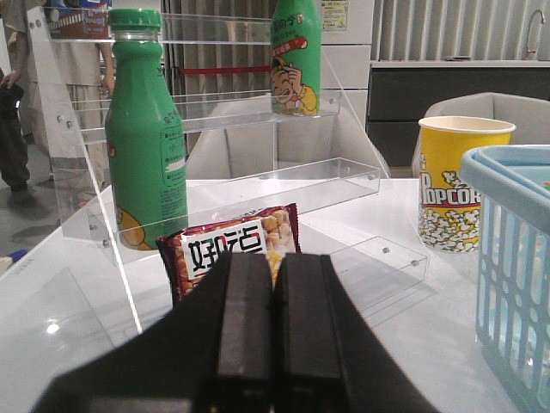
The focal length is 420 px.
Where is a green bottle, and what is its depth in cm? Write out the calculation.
Location: (145, 138)
Opposite edges: (105, 132), (182, 123)
Size in the image = √((182 - 105)² + (132 - 123)²) = 78 px
Physical size ≈ 6.4 cm
Depth = focal length · physical size / size in the image = 420 · 6.4 / 78 = 34.5 cm
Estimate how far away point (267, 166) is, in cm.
106.5
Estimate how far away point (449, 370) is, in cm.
38.2
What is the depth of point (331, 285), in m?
0.098
